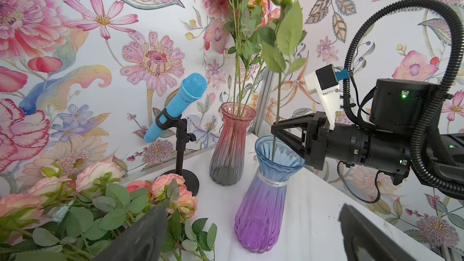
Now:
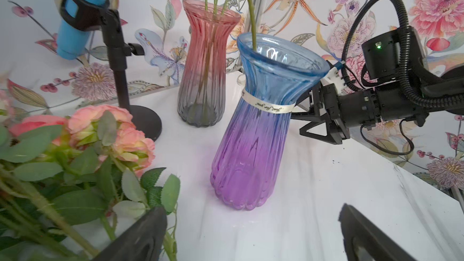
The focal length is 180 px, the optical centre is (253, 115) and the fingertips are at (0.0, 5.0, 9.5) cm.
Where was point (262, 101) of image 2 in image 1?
[268, 179]
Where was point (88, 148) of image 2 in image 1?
[160, 203]
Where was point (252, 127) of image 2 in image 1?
[263, 194]
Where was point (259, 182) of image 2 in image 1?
[268, 233]
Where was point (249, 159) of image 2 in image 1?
[261, 215]
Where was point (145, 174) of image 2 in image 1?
[195, 222]
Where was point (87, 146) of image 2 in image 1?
[159, 202]
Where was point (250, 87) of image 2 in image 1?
[262, 171]
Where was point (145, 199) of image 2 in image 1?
[196, 239]
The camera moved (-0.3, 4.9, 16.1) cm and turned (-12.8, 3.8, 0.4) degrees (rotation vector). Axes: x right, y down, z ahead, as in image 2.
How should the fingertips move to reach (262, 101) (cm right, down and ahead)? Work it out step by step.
In image 1: (268, 179)
Lens distortion: small, but non-square pixels can throw off triangulation
Depth ≈ 18.9 cm
Right of the camera ≈ 0.9 cm
Down from the camera ≈ -1.3 cm
Offset = (right, down, depth) − fingertips = (0.9, -1.3, 18.9) − (0.0, 5.0, 9.5) = (0.9, -6.3, 9.4) cm
Between the fingers? no
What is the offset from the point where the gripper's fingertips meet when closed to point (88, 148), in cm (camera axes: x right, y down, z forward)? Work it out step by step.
In image 1: (160, 203)
Lens distortion: small
Without the rotation = (160, 203) rotated by (12.8, -3.8, -0.4) degrees = (153, 160)
Parallax in x = 153 − 88 = 65 px
Pixels from centre = 153 − 253 = -100 px
Depth = (focal length × move right − pixels from centre × move ahead) ÷ parallax = (180 × (-0.3) − (-100) × 16.1) ÷ 65 = (-54 − (-1610)) ÷ 65 = 1556 ÷ 65 = 23.9 cm
Right of the camera ≈ -22.0 cm
Down from the camera ≈ 4.2 cm
Offset = (right, down, depth) − fingertips = (-22.0, 4.2, 23.9) − (0.0, 5.0, 9.5) = (-22.0, -0.8, 14.4) cm
Between the fingers? no
